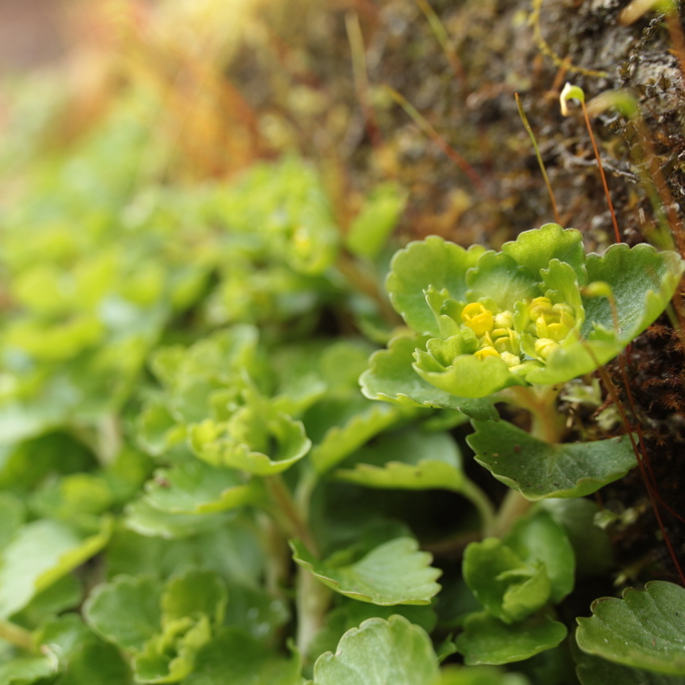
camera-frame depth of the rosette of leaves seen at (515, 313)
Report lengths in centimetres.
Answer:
7.0 centimetres
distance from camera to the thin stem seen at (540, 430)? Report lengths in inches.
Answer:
3.0 inches
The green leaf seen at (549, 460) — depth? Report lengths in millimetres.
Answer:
70 millimetres
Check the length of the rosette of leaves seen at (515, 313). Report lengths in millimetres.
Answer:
29 millimetres
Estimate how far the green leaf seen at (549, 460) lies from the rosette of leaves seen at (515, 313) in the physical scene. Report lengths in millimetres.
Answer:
14 millimetres
